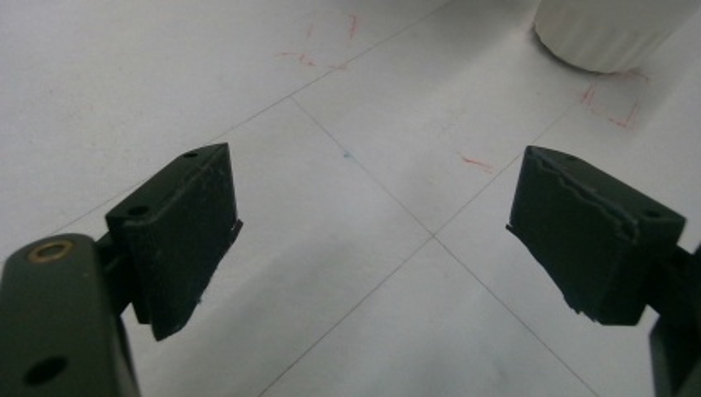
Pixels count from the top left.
Between the surface at (361,310) and the surface at (207,229), the one closer to the camera is the surface at (207,229).
A straight line from the surface at (458,174) to the surface at (361,310) would be 3 inches long.
The surface at (207,229) and the surface at (207,339) sit about 2 inches from each other.
The picture puts the surface at (549,37) at a depth of 7 inches.
In camera coordinates, the surface at (458,174) has a depth of 6 inches.
The surface at (133,136) appears at a camera distance of 6 inches.
Relative to the surface at (66,263), the surface at (207,339) is further back by 2 inches.
